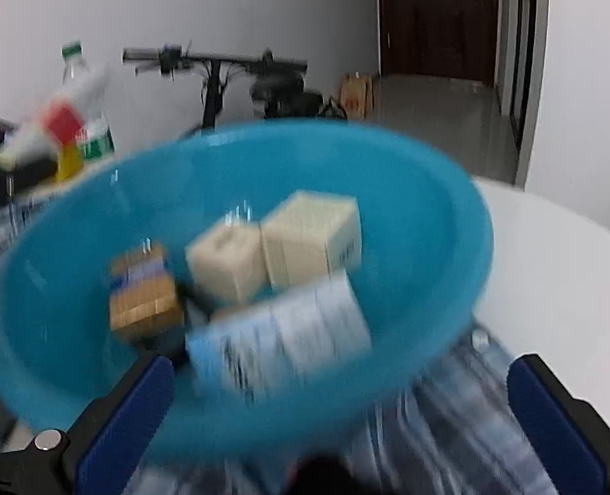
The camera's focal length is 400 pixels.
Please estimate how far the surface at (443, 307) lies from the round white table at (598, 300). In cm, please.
23.2 centimeters.
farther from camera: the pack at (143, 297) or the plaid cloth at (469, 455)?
The pack.
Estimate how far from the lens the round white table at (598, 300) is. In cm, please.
27.4 centimeters.
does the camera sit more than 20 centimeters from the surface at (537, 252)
Yes.
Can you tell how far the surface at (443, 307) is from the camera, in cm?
15.3 centimeters.
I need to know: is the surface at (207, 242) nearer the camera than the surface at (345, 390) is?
No.
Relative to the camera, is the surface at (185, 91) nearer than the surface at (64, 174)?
No.
